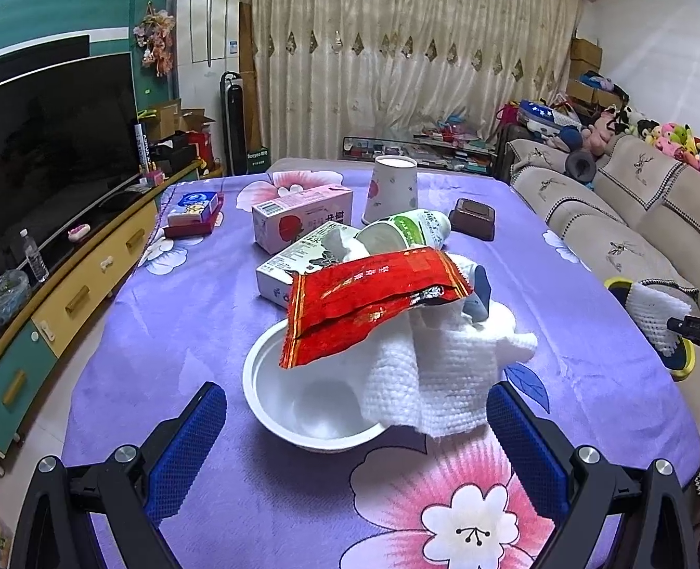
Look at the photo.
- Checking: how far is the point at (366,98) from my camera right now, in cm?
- 252.1 cm
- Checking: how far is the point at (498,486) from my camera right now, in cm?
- 16.1 cm
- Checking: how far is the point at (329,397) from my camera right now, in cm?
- 21.2 cm
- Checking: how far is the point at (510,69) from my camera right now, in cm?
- 208.7 cm
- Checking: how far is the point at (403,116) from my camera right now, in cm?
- 259.4 cm
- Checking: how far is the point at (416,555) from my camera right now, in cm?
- 12.9 cm
